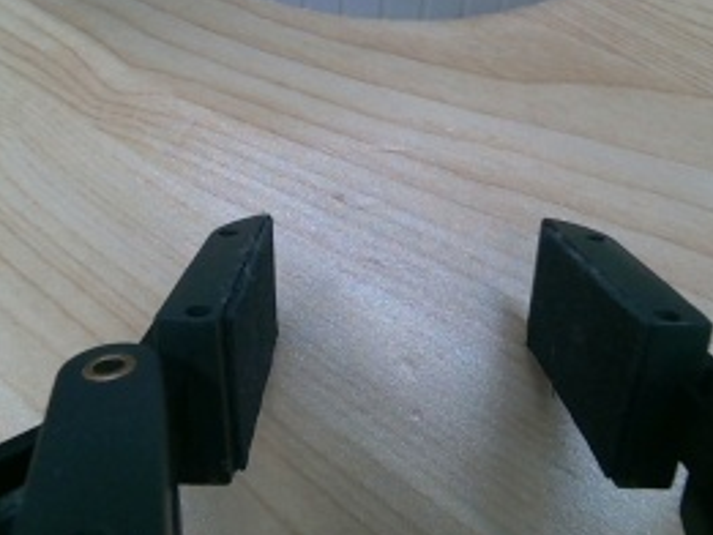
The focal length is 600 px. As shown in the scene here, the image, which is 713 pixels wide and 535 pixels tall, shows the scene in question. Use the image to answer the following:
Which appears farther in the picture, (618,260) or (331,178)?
(331,178)

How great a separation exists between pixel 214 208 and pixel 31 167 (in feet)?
0.138

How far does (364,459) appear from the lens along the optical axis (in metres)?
0.099

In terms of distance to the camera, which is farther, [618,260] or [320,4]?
[320,4]

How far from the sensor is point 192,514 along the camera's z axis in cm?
9.5

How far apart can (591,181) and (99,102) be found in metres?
0.111

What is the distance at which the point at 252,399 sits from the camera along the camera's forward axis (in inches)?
3.13

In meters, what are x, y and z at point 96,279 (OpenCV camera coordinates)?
(-0.050, 0.002, 0.114)

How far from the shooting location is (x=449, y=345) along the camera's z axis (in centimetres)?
10.8

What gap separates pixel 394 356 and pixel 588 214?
0.051 m

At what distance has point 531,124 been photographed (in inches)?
5.21

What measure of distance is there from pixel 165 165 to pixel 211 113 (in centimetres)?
1.7

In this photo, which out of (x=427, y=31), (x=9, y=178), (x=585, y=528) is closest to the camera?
(x=585, y=528)

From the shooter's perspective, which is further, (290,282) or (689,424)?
(290,282)

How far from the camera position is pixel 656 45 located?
0.474 ft

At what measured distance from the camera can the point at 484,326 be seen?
11.0 cm

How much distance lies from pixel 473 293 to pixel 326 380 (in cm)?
3.2

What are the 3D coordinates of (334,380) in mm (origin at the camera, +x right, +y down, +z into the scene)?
(-4, 20, 105)

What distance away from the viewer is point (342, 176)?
12.5cm

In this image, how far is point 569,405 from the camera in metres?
0.088

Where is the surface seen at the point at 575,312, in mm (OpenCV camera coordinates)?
(30, 6, 81)

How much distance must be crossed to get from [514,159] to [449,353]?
47 millimetres

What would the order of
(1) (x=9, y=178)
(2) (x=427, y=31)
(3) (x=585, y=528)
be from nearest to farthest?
(3) (x=585, y=528), (1) (x=9, y=178), (2) (x=427, y=31)
